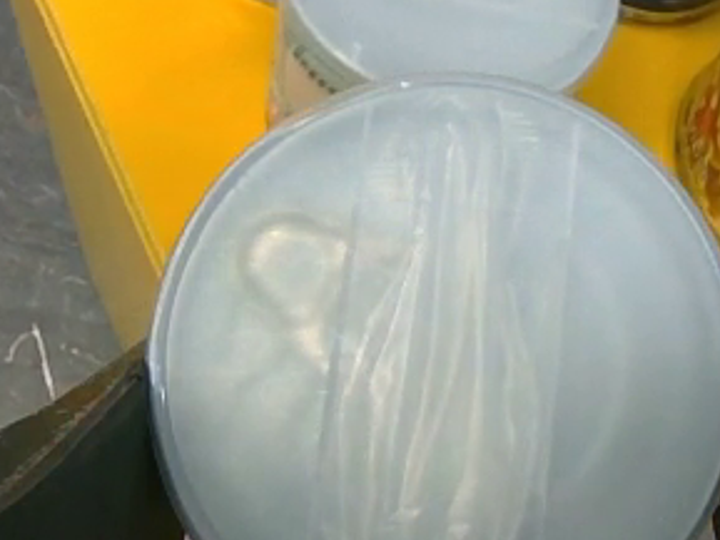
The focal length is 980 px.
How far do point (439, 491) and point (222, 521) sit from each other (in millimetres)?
26

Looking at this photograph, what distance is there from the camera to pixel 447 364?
11.9 centimetres

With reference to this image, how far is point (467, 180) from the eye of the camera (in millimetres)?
123

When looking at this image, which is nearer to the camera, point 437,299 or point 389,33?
point 437,299

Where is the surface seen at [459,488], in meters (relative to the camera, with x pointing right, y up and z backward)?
(0.012, -0.026, -0.116)

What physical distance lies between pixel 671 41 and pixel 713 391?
0.180 metres

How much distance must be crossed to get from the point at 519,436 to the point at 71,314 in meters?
0.496

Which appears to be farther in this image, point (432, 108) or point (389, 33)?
point (389, 33)

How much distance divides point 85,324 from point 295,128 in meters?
0.475

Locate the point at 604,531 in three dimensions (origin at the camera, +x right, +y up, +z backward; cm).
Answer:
(2.9, -3.1, -11.4)

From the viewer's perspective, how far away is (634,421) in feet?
0.384

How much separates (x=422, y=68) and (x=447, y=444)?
0.264 ft

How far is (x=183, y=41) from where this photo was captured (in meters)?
0.249

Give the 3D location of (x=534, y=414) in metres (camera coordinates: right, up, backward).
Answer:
(0.021, -0.018, -0.117)

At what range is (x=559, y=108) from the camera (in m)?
0.126

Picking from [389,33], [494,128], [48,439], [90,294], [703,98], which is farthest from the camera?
[90,294]

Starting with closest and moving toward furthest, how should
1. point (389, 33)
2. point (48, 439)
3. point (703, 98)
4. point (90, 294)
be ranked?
point (48, 439)
point (389, 33)
point (703, 98)
point (90, 294)

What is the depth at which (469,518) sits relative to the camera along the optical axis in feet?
0.377

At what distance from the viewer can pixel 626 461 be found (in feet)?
0.381

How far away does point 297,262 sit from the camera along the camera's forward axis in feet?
0.404

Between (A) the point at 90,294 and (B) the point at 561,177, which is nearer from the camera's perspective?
(B) the point at 561,177

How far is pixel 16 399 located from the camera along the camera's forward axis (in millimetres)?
555

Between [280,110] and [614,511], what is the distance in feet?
0.424
